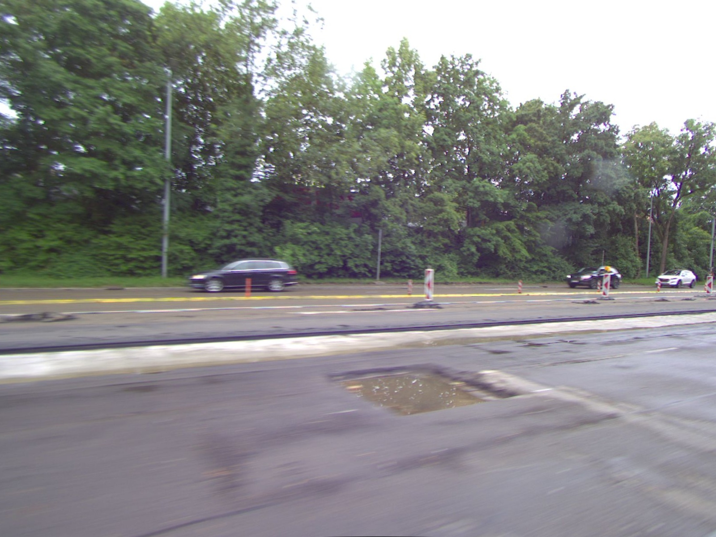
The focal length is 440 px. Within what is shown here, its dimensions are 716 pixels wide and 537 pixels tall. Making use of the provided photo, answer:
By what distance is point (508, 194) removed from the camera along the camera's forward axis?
34.0 meters

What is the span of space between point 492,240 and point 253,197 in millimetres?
19001

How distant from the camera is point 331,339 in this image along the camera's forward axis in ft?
28.4

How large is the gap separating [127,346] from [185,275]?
51.0 ft

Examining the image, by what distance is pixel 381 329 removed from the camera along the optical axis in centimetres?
993

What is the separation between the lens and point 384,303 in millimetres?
14804

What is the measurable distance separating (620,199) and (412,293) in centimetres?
3148

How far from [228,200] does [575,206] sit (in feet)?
92.5

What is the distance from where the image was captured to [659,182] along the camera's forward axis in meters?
50.3

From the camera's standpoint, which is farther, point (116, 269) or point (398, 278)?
point (398, 278)

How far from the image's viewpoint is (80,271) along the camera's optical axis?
20590 millimetres

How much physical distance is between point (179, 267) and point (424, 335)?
16.9 m

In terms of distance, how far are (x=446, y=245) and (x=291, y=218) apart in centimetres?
1294

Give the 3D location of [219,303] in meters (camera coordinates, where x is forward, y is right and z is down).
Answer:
(13.56, -4.19, 1.01)

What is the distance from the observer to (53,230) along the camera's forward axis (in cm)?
2045

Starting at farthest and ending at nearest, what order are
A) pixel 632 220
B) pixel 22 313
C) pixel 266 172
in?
pixel 632 220 > pixel 266 172 > pixel 22 313

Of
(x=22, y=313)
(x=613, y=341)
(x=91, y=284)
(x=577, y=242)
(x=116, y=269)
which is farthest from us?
(x=577, y=242)

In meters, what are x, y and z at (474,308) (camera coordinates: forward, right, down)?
(13.91, 3.72, 1.22)

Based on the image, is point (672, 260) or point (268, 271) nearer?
point (268, 271)

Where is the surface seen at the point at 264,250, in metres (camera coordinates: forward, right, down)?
(24.24, -5.06, -0.96)

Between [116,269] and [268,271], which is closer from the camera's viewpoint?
[268,271]

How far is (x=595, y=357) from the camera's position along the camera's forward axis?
7.33m

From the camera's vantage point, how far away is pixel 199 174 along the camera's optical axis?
2709cm
